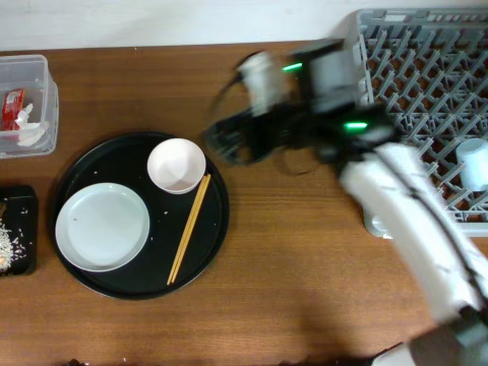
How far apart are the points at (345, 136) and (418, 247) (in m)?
0.133
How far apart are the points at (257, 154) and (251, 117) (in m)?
0.051
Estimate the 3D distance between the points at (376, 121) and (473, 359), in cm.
24.4
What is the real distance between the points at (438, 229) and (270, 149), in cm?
26.2
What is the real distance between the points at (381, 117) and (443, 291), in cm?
18.8
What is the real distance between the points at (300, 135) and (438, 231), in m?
0.209
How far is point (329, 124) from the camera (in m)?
0.501
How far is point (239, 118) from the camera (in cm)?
61.6
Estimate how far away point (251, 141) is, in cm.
61.9
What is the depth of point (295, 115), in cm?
59.2
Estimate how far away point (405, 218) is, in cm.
45.2
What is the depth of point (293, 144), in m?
0.613
